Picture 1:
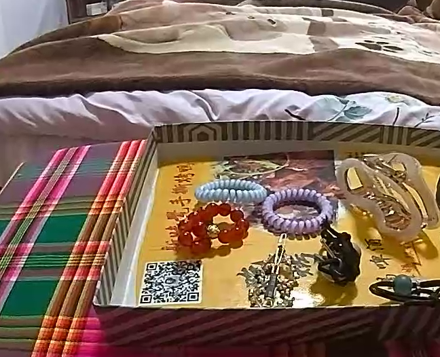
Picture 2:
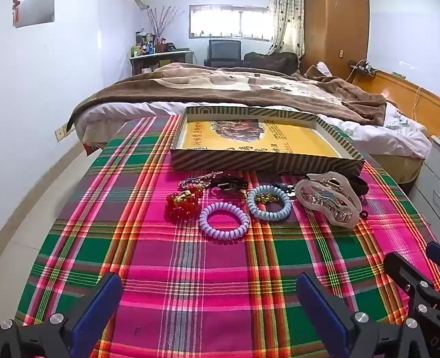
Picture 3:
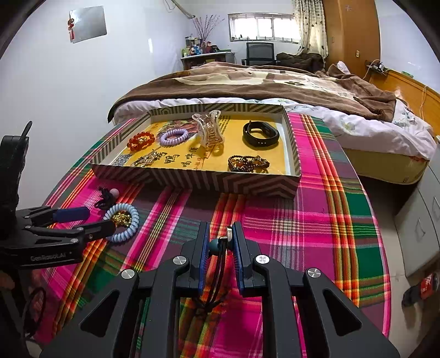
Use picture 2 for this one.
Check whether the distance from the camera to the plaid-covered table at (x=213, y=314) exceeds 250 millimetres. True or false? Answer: false
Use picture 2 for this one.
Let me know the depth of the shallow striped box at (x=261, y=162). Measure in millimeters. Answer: 303 millimetres
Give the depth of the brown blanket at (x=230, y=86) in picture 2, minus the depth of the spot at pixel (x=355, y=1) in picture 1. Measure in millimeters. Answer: -1089 millimetres
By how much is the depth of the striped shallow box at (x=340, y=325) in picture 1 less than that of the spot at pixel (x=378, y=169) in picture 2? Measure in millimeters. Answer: 157 millimetres
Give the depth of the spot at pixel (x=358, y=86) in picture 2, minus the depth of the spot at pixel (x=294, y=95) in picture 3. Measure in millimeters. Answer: 1076 millimetres
